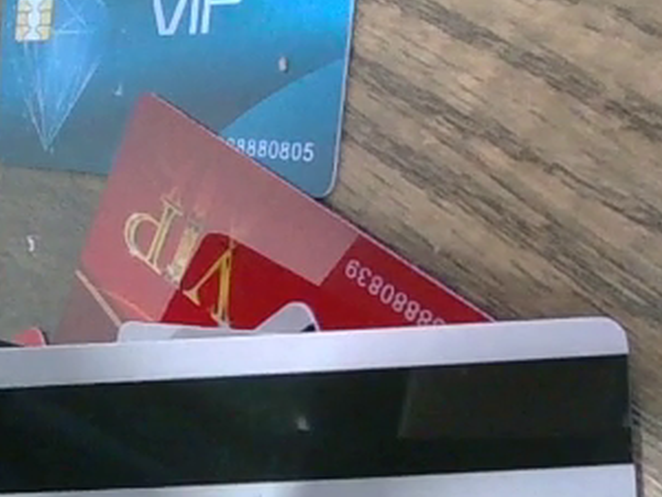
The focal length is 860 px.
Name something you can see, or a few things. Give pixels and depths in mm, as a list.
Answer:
- white black-striped card [273, 436]: 102 mm

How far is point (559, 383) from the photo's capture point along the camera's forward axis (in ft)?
0.315

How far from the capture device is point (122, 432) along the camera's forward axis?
0.346 feet

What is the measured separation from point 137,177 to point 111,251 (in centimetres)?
1.4

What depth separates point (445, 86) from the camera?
11.2 cm

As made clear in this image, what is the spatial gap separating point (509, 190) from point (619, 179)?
0.014 meters

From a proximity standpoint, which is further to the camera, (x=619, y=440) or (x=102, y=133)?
(x=102, y=133)

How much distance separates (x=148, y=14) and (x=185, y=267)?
4.4cm

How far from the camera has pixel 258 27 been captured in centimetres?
13.3

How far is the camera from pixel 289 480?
0.101 meters

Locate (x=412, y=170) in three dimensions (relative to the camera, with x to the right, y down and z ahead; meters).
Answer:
(0.011, -0.010, 0.115)

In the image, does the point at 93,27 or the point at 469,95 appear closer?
the point at 469,95

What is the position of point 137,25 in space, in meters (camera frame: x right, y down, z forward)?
(-0.032, -0.038, 0.150)

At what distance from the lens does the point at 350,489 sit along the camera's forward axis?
0.100 metres

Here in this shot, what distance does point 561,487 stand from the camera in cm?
9.5

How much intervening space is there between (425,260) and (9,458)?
56mm

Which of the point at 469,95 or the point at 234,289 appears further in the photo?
the point at 234,289

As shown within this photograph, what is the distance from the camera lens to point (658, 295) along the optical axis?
94 mm
